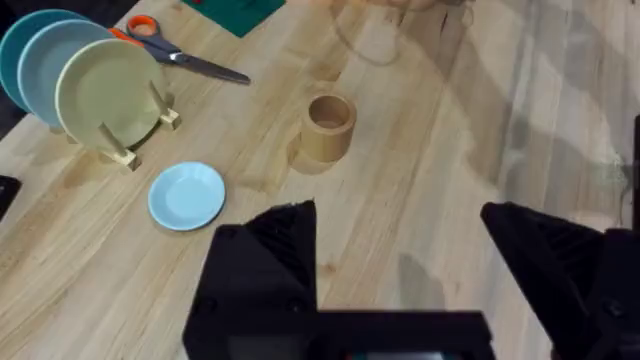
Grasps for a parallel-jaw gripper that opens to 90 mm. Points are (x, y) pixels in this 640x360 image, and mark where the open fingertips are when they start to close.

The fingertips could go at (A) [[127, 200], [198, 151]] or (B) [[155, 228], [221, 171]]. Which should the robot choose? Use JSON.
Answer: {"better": "B", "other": "slips"}

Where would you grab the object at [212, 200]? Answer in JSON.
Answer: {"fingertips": [[149, 220], [226, 176]]}

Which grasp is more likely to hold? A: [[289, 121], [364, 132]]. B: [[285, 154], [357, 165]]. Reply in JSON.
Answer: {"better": "A", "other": "slips"}

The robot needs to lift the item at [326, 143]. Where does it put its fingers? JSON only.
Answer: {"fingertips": [[291, 123], [361, 133]]}

